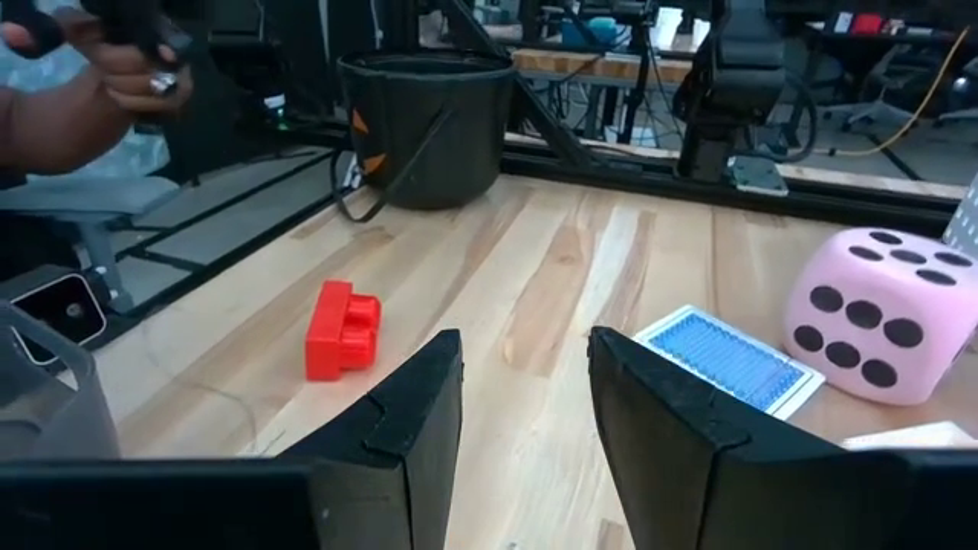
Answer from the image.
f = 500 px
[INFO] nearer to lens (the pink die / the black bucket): pink die
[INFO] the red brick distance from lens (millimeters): 288
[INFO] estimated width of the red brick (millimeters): 39
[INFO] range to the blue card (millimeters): 291
